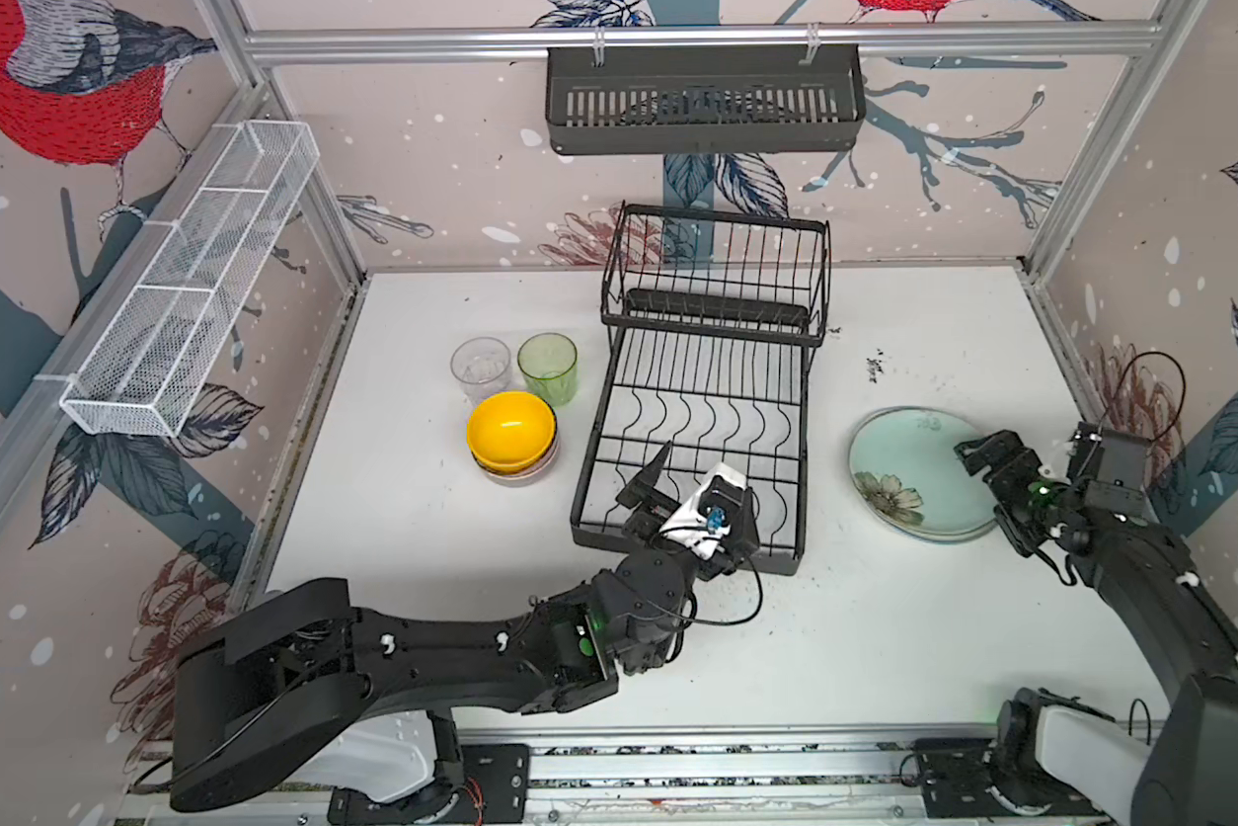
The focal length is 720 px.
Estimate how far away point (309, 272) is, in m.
1.158
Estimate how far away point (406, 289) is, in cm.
124.9
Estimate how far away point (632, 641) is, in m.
0.587
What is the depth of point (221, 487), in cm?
92.5
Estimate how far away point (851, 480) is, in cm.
93.5
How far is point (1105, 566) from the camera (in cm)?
60.0
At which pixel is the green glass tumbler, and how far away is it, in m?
(548, 363), 1.058 m
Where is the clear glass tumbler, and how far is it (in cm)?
(480, 366), 106.8 cm
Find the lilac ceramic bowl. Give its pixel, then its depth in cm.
(541, 465), 91.4 cm
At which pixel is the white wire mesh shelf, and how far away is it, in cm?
(199, 254), 81.8 cm
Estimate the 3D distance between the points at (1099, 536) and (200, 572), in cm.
97.8
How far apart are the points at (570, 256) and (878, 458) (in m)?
0.621
